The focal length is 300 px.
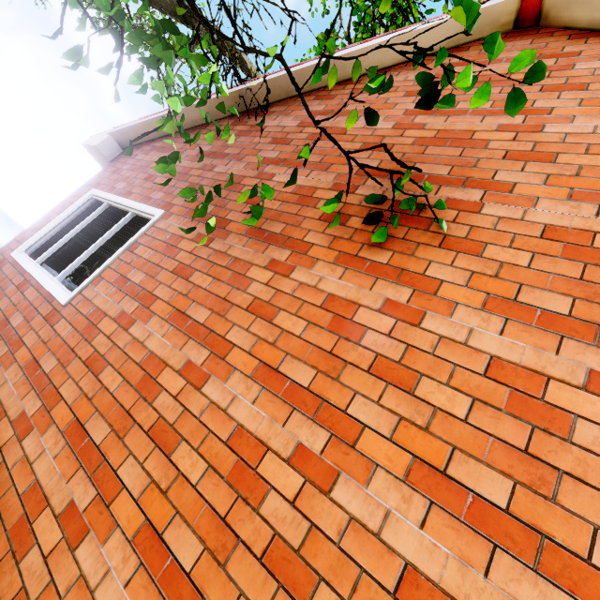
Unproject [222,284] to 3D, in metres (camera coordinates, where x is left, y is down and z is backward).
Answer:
(0.63, -0.13, -2.45)

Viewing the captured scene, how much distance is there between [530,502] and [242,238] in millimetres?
2503

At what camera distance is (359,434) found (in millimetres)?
1509

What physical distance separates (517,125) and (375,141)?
117cm

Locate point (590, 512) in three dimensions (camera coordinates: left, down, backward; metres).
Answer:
(-1.09, 0.79, -1.12)

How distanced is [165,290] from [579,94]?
3853 millimetres

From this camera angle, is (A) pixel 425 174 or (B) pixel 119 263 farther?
(B) pixel 119 263

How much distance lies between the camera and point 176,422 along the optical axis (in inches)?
73.0

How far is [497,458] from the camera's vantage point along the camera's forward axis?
4.24ft

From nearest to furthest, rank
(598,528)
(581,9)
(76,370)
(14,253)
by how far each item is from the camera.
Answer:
(598,528) → (76,370) → (581,9) → (14,253)

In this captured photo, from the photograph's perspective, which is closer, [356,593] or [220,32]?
[356,593]

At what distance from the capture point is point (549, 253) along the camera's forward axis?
1.76m

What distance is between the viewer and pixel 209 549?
4.65ft

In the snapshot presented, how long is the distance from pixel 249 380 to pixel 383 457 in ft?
2.87

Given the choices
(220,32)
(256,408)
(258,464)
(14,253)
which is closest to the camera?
(258,464)

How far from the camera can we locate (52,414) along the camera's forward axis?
2.19 m

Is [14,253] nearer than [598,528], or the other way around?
[598,528]

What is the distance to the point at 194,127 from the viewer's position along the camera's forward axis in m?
4.74

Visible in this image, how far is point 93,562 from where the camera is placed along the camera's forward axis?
153cm

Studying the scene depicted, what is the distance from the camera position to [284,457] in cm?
155

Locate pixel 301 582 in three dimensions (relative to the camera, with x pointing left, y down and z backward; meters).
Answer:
(-0.01, 1.18, -1.25)

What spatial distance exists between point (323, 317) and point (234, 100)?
13.2 feet

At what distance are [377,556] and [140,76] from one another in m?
3.76
